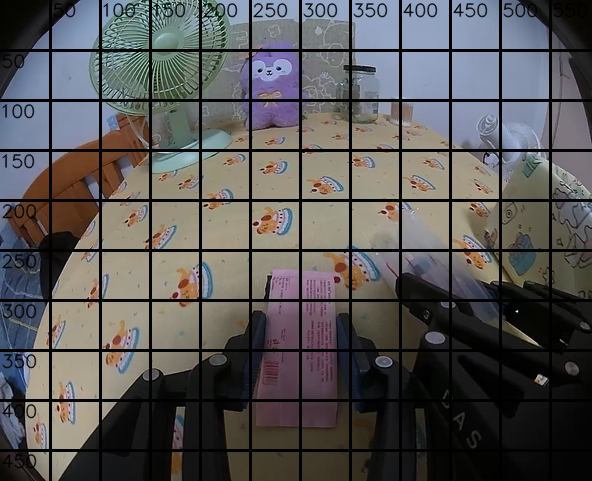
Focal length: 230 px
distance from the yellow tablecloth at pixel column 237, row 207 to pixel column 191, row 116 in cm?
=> 44.9 cm
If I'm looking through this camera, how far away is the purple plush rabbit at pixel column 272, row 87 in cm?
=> 36.3 cm
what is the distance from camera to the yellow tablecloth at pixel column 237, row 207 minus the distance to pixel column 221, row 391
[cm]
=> 15.4 cm
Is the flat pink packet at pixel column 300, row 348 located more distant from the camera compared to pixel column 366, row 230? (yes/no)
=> no
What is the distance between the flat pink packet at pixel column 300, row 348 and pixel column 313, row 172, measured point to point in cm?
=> 21.2 cm
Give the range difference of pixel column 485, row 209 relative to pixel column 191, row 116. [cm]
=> -25.5 cm
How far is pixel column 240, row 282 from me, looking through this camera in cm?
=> 15.6 cm
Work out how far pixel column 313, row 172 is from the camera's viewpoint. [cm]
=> 26.1 cm
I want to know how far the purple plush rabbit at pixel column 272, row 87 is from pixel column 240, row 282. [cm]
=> 41.9 cm
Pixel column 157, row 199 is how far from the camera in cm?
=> 25.7 cm
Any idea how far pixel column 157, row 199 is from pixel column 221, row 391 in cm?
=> 28.1 cm
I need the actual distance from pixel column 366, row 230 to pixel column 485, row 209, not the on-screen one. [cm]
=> 17.4 cm
